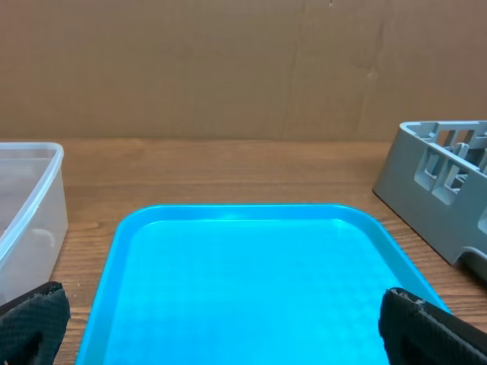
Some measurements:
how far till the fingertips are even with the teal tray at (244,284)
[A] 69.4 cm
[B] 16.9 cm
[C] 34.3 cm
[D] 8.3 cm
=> [B]
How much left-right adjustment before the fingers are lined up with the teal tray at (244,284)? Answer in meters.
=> right: 0.018 m
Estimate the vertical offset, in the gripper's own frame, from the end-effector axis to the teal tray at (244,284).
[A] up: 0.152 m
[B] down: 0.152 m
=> [B]
